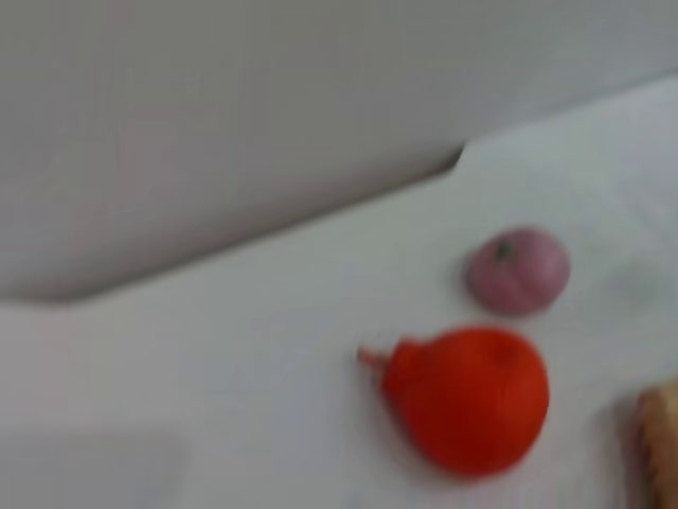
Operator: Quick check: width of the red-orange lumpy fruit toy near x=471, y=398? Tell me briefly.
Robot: The red-orange lumpy fruit toy near x=471, y=398: about 3.4 in.
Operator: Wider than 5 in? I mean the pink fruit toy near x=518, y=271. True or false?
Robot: False
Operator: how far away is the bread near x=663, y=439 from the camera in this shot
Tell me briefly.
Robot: I'd say 15.0 in.
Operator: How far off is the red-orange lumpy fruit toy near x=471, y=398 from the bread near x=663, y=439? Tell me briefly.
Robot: I get 5.6 in.
